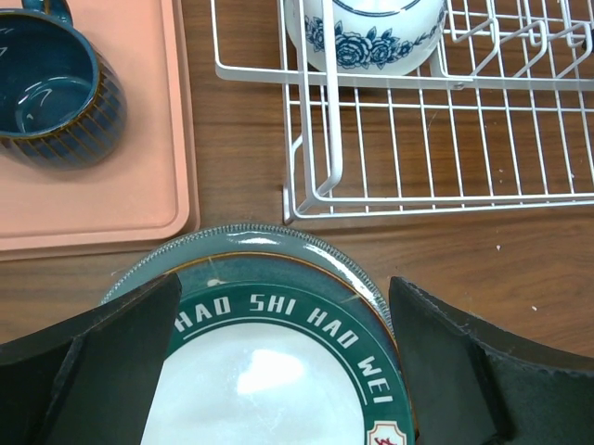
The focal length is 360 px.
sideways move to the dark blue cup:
left: 16 centimeters
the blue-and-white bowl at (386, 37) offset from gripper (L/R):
right: 6 centimeters
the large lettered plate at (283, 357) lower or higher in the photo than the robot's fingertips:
lower
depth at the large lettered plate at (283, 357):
23 centimeters
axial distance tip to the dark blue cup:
15 centimeters
